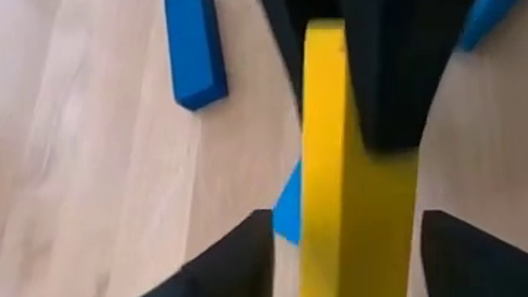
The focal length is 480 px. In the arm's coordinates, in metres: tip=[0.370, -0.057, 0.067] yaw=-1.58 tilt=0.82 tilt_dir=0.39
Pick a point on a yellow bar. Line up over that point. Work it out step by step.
Yellow bar: pixel (359, 186)
Going straight down, the gripper lands at: (345, 240)
Error right in the image ≈ 0.006 m
Error up in the image ≈ 0.010 m
Image right, in the arm's axes = (cos(yaw), sin(yaw)) = (cos(-1.58), sin(-1.58)) = (-0.009, -1.000)
Image up, in the arm's axes = (-sin(yaw), cos(yaw)) = (1.000, -0.009)
Move = error right × image right + error up × image up = 0.006 × (-0.009, -1.000) + 0.010 × (1.000, -0.009) = (0.010, -0.006) m
New position = tip + move = (0.370, -0.057) + (0.010, -0.006) = (0.380, -0.063) m
Distance to move = √(0.010² + (-0.006)²) = 0.012 m
Lined up before moving (within 0.02 m)? 0.012 < 0.02, so yes
